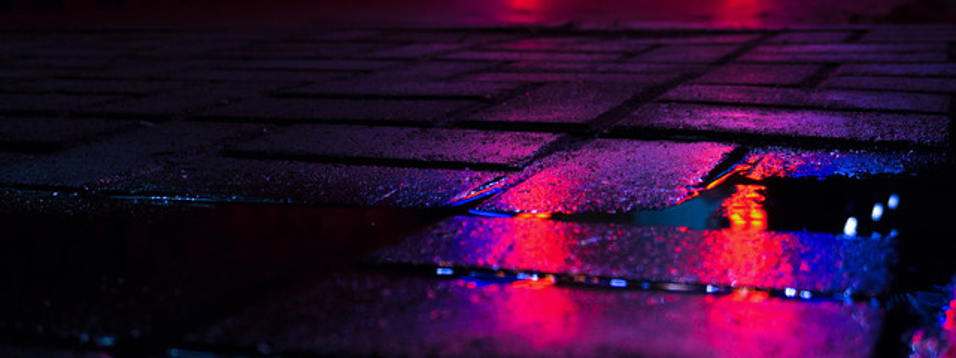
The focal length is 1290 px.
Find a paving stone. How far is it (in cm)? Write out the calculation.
Position in the image: (651, 252)
Edge pixels: (378, 252), (888, 266)
Span in pixels = √((888 - 378)² + (266 - 252)²) = 510 px
Real span ≈ 19.5 cm
Depth = focal length × real span / span in pixels = 1290 × 19.5 / 510 = 49.3 cm
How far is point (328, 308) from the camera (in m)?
0.451
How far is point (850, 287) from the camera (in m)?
0.454
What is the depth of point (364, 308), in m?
0.450
